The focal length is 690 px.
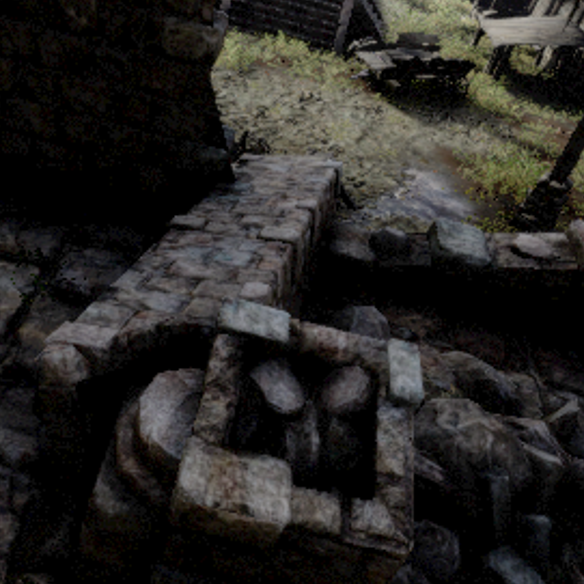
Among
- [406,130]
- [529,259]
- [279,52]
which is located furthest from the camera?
[279,52]

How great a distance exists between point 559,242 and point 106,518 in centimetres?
677

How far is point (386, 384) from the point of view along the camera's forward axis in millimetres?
4565

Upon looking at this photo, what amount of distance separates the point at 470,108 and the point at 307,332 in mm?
16722

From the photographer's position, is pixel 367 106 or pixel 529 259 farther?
pixel 367 106

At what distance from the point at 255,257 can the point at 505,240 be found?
410 centimetres

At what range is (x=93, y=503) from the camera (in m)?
4.27

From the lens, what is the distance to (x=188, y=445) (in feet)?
13.3

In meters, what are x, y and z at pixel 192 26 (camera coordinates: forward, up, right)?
(7.06, 2.86, -1.08)

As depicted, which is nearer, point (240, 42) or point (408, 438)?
point (408, 438)

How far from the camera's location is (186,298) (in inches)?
220

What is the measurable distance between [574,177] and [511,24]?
808cm

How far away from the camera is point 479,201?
51.2ft

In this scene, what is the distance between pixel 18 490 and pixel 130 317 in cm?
167

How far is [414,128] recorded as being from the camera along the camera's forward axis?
1790 centimetres

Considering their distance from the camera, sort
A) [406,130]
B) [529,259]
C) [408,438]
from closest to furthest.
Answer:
[408,438]
[529,259]
[406,130]

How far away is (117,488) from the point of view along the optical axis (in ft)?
14.3

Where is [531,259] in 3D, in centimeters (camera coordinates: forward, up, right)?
(879, 45, 289)

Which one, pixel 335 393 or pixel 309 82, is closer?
pixel 335 393

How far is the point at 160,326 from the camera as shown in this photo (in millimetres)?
5225

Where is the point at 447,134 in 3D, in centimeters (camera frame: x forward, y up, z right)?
(1811, 420, 397)

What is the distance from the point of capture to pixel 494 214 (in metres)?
15.3

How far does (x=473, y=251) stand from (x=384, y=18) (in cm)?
1941
